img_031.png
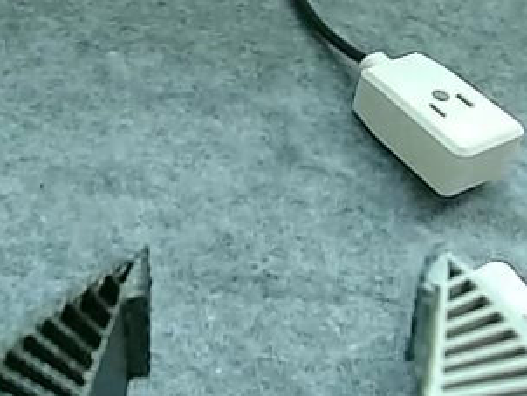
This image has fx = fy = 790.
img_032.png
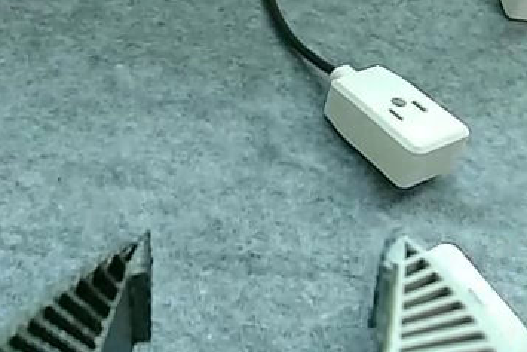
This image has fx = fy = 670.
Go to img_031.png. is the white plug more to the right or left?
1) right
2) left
1
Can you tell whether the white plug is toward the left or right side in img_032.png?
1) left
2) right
2
